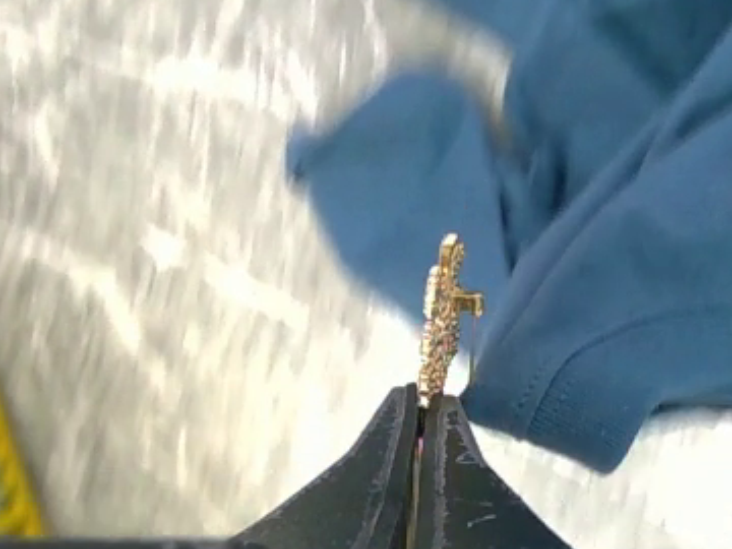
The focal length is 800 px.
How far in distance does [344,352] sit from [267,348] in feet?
0.14

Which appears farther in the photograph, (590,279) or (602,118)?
(602,118)

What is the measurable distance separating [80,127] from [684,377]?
14.24 inches

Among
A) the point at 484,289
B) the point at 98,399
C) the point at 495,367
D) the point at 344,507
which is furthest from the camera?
the point at 98,399

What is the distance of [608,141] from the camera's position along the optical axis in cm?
35.2

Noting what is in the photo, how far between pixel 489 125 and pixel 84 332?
9.54 inches

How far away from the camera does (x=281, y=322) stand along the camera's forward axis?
412 millimetres

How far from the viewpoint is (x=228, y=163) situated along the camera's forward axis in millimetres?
414

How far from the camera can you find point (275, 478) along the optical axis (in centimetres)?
42.0

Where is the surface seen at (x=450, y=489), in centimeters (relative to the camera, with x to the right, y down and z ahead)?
(1.0, 2.5, 9.3)

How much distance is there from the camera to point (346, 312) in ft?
1.32

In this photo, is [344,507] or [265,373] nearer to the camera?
[344,507]

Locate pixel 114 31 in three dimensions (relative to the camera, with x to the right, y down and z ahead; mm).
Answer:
(-126, -123, 427)

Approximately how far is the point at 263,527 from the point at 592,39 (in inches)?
12.16

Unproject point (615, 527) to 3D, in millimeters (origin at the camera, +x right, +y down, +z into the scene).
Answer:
(121, 123, 371)

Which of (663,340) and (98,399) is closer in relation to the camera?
(663,340)

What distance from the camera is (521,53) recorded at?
0.36 metres

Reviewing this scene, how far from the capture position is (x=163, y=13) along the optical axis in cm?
41.8

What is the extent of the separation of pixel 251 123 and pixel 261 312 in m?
0.10

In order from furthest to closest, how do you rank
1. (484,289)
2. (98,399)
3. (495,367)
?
(98,399), (484,289), (495,367)

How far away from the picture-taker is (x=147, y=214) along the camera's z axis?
42.9cm

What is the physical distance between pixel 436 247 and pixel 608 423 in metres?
0.21

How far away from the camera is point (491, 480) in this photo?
0.10 metres
